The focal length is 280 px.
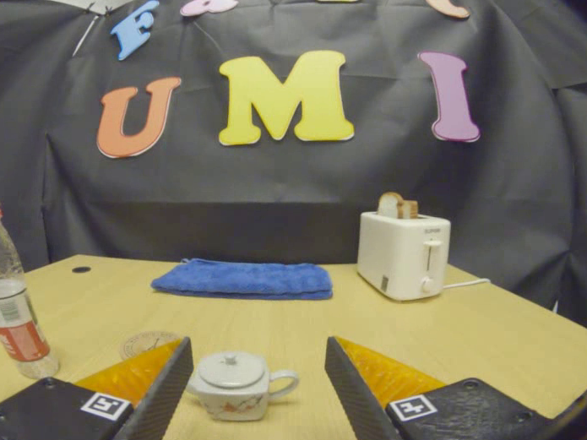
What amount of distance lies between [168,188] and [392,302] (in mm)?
647

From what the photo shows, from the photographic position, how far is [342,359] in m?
0.114

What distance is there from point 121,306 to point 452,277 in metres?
0.720

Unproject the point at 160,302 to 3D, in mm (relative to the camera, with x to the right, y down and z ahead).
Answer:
(-242, 176, 437)

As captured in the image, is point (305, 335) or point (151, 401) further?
point (305, 335)

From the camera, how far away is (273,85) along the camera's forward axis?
0.672 metres

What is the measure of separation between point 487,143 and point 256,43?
74.9 cm

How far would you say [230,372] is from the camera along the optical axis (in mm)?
182

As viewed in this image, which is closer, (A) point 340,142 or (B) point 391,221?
(B) point 391,221

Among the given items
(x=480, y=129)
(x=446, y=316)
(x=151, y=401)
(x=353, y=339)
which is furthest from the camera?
(x=480, y=129)

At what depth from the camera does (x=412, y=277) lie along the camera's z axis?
1.501 ft

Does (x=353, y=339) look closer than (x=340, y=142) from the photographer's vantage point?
Yes

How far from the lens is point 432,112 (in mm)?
601

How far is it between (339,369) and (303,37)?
89.2 centimetres

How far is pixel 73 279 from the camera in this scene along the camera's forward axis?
0.463 m

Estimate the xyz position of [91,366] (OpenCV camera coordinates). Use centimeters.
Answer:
(-23.4, 20.2, 20.9)

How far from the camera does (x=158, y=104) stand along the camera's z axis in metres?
0.691

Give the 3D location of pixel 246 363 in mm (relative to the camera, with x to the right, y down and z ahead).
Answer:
(-37, 139, 198)

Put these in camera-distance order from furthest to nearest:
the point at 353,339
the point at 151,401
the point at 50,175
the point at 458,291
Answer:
the point at 50,175 → the point at 458,291 → the point at 353,339 → the point at 151,401

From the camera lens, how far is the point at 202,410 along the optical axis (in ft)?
0.613

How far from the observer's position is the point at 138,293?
1.518ft

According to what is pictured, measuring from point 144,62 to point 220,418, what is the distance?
1079 millimetres

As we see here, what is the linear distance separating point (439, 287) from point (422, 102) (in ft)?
1.706
